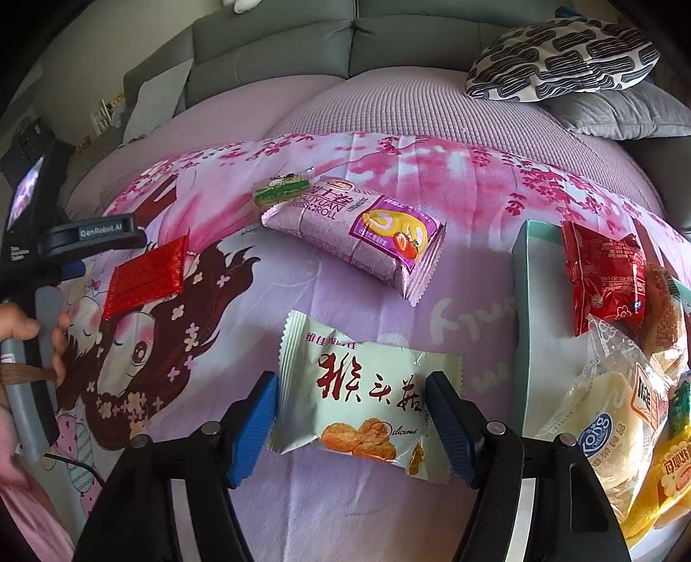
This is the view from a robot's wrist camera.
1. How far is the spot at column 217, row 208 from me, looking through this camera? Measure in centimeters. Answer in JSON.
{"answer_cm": 22.3}
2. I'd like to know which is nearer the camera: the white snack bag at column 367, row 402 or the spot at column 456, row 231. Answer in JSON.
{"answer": "white snack bag at column 367, row 402"}
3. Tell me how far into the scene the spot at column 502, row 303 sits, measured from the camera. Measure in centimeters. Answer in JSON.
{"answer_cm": 14.0}
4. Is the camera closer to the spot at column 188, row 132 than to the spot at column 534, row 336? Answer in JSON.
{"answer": false}
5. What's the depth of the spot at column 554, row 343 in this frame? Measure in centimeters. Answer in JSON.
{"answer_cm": 11.9}
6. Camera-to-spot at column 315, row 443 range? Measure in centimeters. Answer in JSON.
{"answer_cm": 10.7}
